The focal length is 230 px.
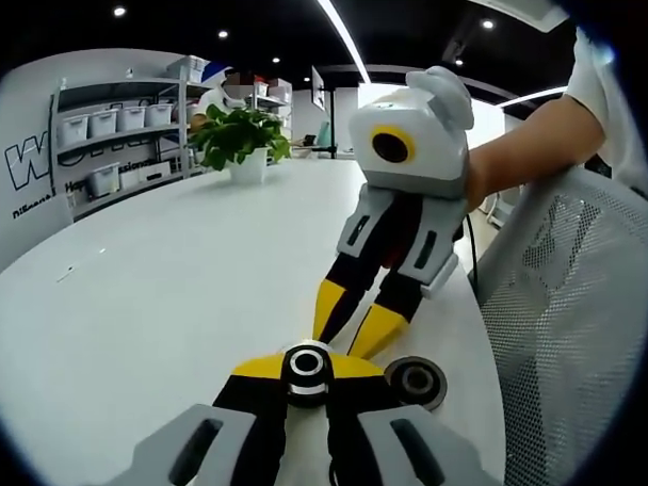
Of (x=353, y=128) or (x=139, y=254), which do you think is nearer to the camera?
(x=353, y=128)

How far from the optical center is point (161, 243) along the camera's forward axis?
304 mm

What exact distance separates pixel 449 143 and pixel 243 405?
157 millimetres

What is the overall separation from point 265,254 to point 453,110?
254 millimetres

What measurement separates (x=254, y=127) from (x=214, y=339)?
681 mm

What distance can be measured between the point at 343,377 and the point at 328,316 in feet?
0.217

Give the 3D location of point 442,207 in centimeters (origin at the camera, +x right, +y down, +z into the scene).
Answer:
(7.9, -2.5, 13.4)

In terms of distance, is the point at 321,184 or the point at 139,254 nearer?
the point at 139,254

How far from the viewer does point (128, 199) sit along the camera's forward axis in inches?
28.06

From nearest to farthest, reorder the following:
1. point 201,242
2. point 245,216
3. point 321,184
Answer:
point 201,242
point 245,216
point 321,184

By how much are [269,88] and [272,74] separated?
684 mm

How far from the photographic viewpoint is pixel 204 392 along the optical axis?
0.106 metres

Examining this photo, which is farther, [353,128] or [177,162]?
[177,162]

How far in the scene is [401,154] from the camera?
0.122 metres

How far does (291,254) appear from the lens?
0.284 m

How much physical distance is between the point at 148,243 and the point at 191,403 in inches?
12.60

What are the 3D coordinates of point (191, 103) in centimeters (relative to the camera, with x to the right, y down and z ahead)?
(-177.6, -193.0, 224.6)

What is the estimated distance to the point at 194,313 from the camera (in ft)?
0.566

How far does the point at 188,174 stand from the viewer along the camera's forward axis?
6.739 feet

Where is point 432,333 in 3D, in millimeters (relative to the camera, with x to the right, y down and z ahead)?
(92, 74, 163)

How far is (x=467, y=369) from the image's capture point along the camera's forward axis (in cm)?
12.5

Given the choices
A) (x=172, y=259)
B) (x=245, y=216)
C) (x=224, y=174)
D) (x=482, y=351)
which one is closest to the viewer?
(x=482, y=351)

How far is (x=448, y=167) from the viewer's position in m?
0.113
